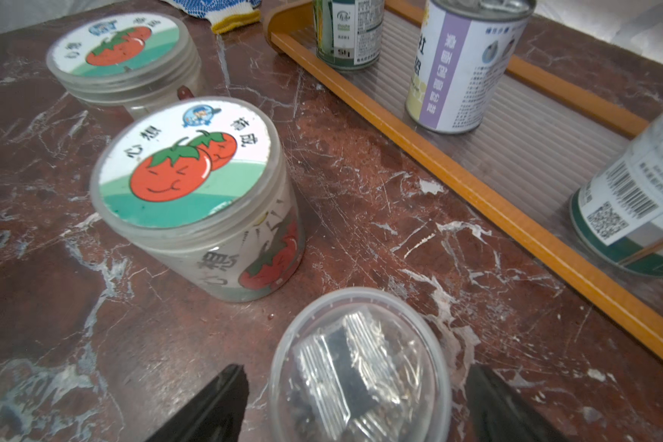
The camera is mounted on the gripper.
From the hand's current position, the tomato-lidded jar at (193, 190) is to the left.
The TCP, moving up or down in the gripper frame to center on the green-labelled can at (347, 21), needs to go 14.4 cm up.
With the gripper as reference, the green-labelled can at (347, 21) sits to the left.
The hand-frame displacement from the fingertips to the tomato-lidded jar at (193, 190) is 7.1 cm left, 5.3 cm up and 4.2 cm forward.
